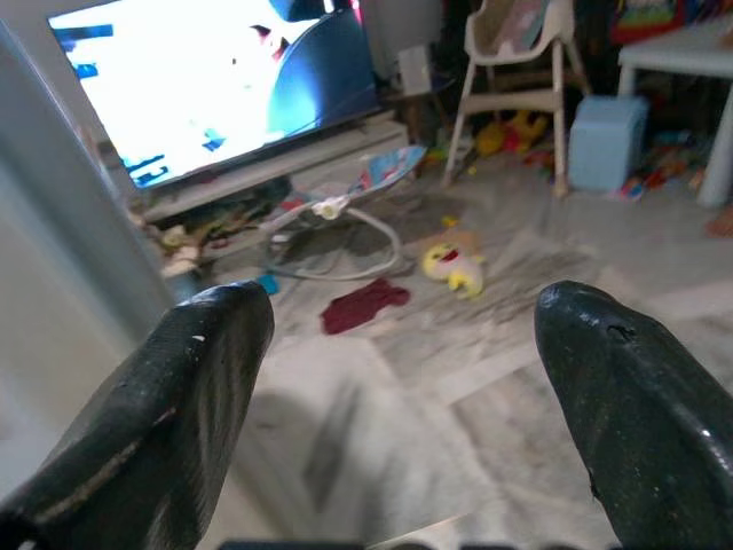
The spot at <543, 407> is less than 60 centimeters from camera, true? (yes/no) -> no
Depth of the spot at <615, 384> from the viewer? Reply in plain English. -> Roughly 7.3 centimeters.
Along the camera's optical axis, how much farther is the spot at <407, 463> than the spot at <105, 509>? Reply in plain English. -> 94.2 centimeters behind.
distance from camera to the spot at <707, 336>? Reply in plain English. -> 110.3 centimeters, roughly.
Need depth of the spot at <452, 406> from the camera. Reply in plain English. -> The camera is 110.0 centimeters from the spot at <452, 406>.
The spot at <399, 477> to the spot at <407, 463>, how far? Reply in plain English. -> 3.5 centimeters
